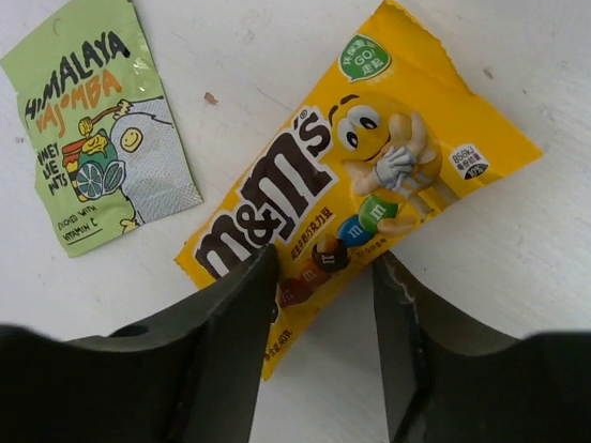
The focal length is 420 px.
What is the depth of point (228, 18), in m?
0.16
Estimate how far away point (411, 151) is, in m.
0.11
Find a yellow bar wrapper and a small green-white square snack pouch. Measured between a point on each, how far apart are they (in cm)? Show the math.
Yellow bar wrapper: at (391, 140), depth ≈ 11.7 cm
Small green-white square snack pouch: at (112, 173), depth ≈ 18.4 cm
Offset in the image plane ≈ 11.5 cm
Depth offset = 18.4 − 11.7 = 6.7 cm
Total distance = √(offset in the image plane² + depth offset²) = √(11.5² + 6.7²) = 13.3 cm
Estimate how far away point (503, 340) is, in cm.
7.1
